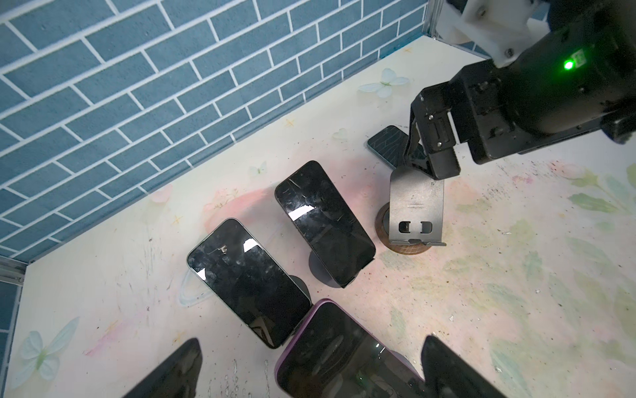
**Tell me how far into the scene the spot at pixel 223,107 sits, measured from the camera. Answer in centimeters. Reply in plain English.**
The range from the camera to the spot at pixel 223,107 is 52.1 cm.

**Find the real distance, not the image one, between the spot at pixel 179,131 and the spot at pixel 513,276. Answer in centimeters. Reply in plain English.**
A straight line from the spot at pixel 179,131 to the spot at pixel 513,276 would be 66.0 cm long.

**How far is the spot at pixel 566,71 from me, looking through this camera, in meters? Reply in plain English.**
The depth of the spot at pixel 566,71 is 0.120 m.

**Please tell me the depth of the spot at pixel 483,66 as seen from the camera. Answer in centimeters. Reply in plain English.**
The spot at pixel 483,66 has a depth from the camera of 16.1 cm.

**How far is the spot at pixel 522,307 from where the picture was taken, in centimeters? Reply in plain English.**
From the viewpoint of this photo, the spot at pixel 522,307 is 28.4 cm away.

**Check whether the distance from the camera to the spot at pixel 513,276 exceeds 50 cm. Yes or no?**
no

